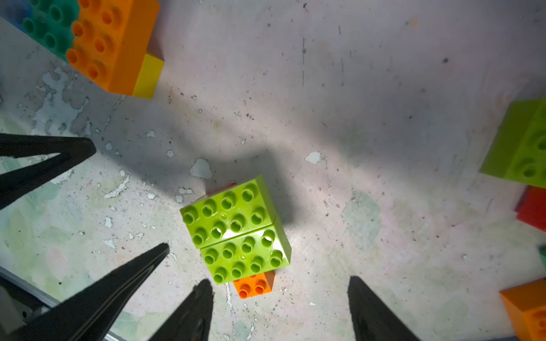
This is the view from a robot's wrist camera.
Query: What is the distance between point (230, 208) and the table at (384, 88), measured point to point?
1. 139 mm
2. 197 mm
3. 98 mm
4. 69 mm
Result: 1
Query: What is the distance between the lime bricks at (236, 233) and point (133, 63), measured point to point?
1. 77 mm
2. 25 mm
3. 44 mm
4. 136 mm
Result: 4
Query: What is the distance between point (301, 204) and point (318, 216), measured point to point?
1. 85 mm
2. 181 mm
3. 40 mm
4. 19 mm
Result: 4
